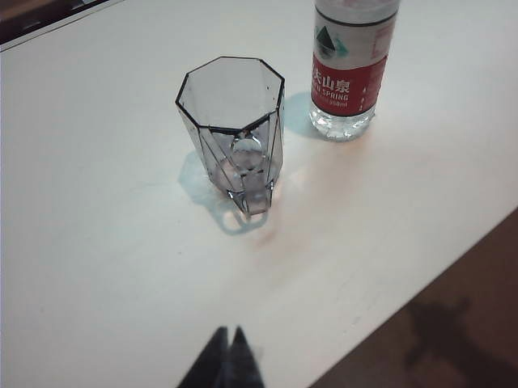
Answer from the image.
* **the bottle vertical displacement from gripper boresight, wrist camera:** 0.026 m up
* **the bottle horizontal side vs hand:** Right
* **distance from fingertips to the mug:** 0.171 m
* **the bottle depth (from camera):** 0.293 m
